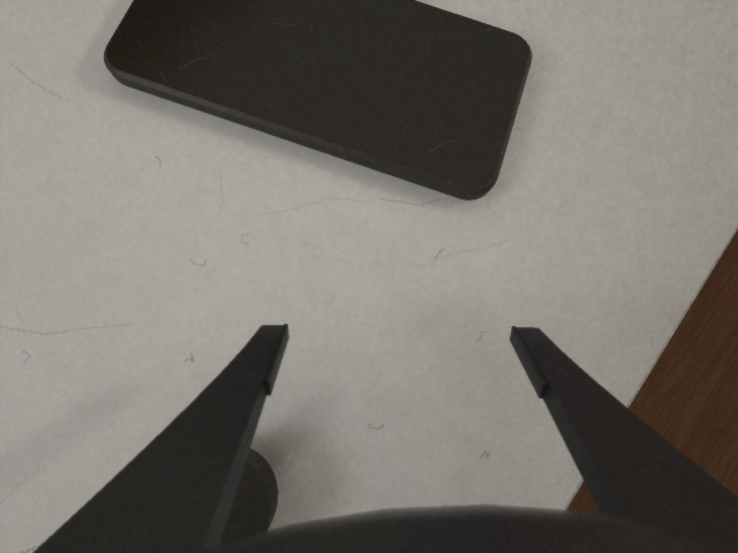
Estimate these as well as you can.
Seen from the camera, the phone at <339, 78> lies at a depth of 16 cm.
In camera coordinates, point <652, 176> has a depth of 17 cm.
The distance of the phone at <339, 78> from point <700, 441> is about 68 cm.
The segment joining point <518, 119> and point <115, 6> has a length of 17 cm.
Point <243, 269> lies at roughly 15 cm from the camera.
